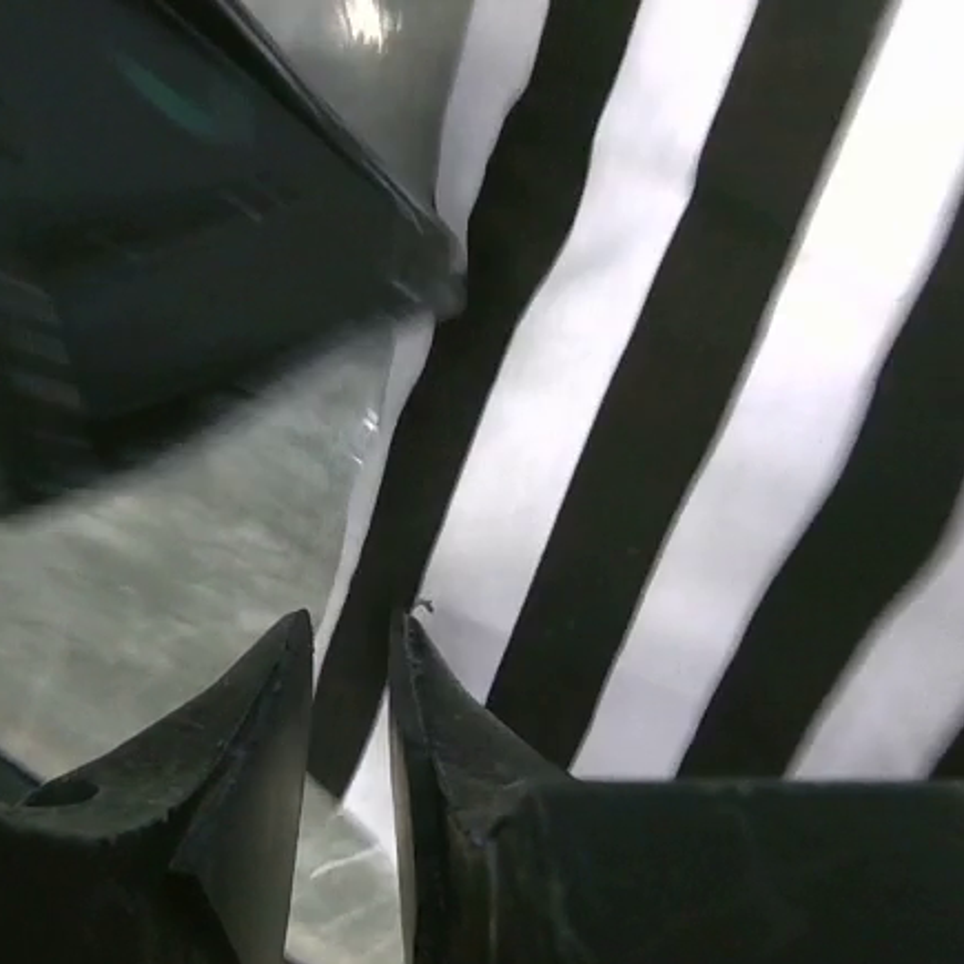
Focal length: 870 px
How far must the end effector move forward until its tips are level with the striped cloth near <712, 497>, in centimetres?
3.0
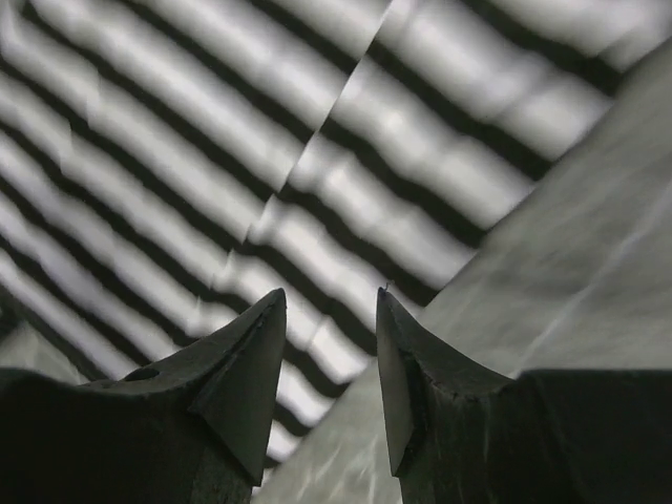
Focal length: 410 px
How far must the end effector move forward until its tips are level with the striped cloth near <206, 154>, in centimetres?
10.6
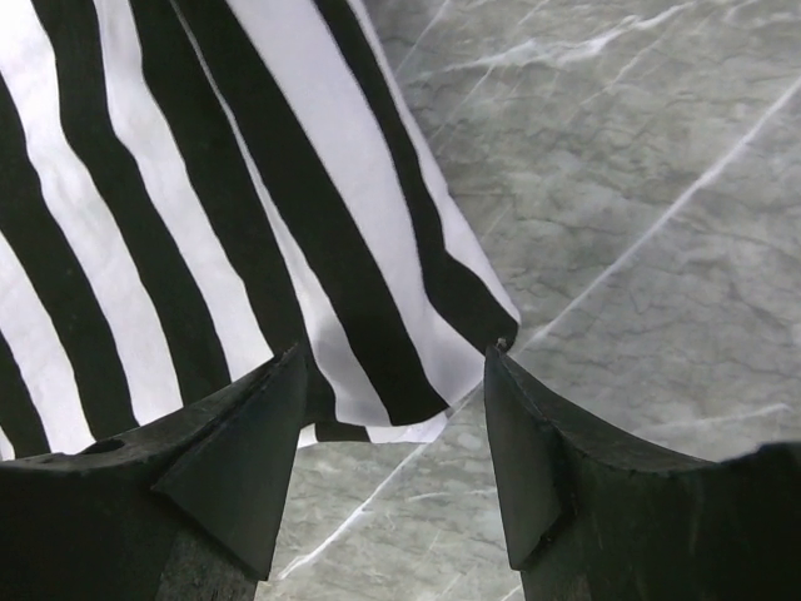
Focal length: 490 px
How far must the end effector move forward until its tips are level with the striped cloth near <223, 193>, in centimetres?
3.8
